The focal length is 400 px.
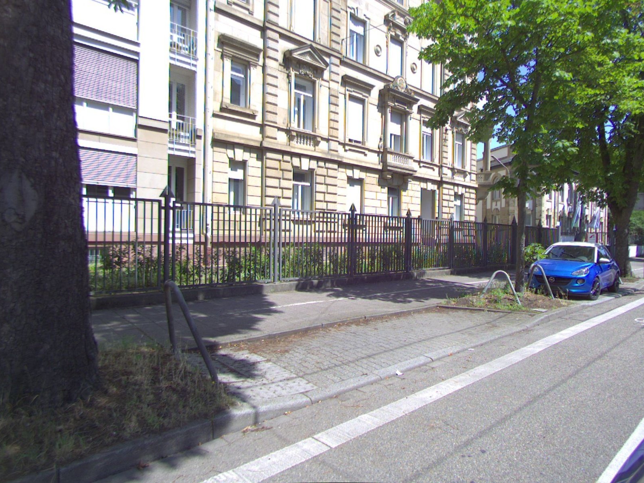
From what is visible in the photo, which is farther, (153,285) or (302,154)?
(302,154)

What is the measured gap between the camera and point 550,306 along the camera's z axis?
8.46 meters

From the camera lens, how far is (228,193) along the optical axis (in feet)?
50.8

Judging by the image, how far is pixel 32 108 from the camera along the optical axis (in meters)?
2.91

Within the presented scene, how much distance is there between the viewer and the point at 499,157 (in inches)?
1295

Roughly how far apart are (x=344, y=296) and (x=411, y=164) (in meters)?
14.3

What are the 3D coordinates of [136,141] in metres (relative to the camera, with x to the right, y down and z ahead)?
(-5.95, -3.10, 13.08)

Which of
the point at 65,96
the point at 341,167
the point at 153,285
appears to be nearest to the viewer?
the point at 65,96

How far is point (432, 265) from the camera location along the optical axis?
46.1 feet

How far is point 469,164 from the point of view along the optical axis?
85.1 ft

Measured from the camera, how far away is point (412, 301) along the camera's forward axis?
8797 millimetres

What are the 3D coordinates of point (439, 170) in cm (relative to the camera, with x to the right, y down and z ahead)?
(716, -420, 2397)

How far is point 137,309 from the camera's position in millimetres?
7116

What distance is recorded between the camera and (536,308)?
820 centimetres

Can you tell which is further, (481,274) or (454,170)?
(454,170)

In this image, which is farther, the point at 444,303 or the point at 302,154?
the point at 302,154

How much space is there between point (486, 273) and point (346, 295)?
7.86 metres

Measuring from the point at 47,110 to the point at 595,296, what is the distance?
12010mm

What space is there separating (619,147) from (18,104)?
71.6ft

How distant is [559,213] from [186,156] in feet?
114

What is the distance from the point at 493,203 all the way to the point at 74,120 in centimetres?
3900

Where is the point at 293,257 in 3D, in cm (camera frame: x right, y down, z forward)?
(-75, 41, 1078)

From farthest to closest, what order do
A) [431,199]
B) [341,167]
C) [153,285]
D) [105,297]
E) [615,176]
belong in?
[431,199]
[341,167]
[615,176]
[153,285]
[105,297]
